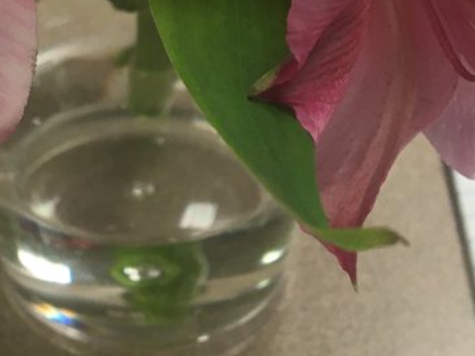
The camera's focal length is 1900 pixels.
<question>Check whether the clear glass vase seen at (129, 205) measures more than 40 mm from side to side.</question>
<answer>yes</answer>
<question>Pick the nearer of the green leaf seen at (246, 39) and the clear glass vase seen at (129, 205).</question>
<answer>the green leaf</answer>
